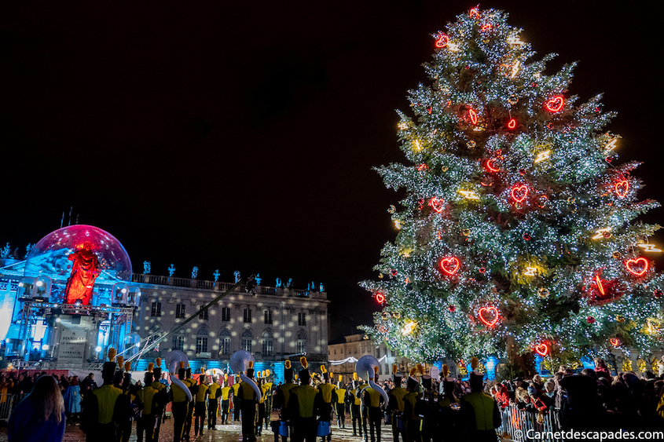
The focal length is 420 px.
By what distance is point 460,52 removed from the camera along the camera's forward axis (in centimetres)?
1536

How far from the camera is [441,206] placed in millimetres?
14375

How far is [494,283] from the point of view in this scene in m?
13.1

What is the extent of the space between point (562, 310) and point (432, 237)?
4456mm

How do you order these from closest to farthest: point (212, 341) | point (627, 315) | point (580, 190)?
point (627, 315), point (580, 190), point (212, 341)

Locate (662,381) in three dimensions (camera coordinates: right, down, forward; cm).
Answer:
(548, 266, 694)

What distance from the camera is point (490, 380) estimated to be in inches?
675

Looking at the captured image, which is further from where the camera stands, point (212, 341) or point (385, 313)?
point (212, 341)

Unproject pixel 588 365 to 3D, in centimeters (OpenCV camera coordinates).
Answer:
(848, 478, 1385)

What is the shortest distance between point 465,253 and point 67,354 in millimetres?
24648

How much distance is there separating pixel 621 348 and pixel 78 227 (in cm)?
2681

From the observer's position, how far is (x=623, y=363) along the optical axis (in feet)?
48.1

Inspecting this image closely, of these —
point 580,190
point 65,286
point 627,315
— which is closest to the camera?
point 627,315

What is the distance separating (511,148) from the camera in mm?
13359

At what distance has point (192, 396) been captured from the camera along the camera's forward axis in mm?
12984

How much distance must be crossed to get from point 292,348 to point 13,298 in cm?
2741

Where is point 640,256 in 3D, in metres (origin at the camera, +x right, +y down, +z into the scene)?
(9.40, 1.08, 12.75)

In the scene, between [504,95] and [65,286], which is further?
[65,286]

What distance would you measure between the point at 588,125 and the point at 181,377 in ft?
48.3

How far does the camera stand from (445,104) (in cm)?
1486

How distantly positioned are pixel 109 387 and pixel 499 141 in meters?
12.6

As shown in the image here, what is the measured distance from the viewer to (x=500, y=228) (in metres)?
13.4
